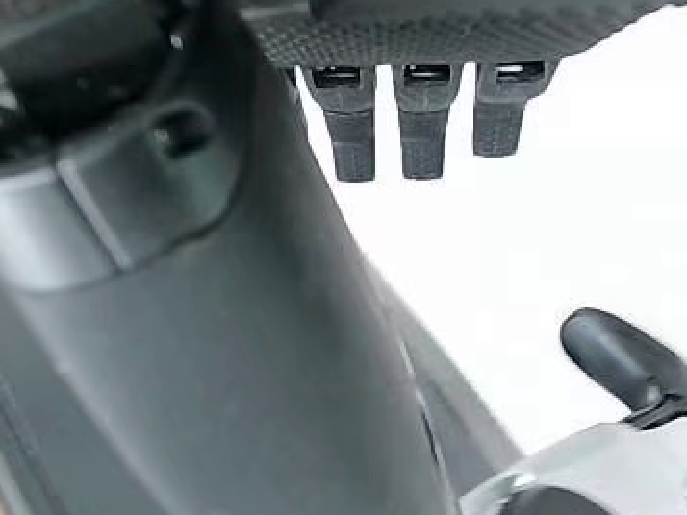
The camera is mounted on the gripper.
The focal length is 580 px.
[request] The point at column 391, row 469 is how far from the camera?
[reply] 7.5cm.
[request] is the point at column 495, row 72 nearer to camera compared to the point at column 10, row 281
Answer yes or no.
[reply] No.
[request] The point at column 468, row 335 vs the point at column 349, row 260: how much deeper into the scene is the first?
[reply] 56.5cm.
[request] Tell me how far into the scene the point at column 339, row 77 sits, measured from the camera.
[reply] 12.0cm.
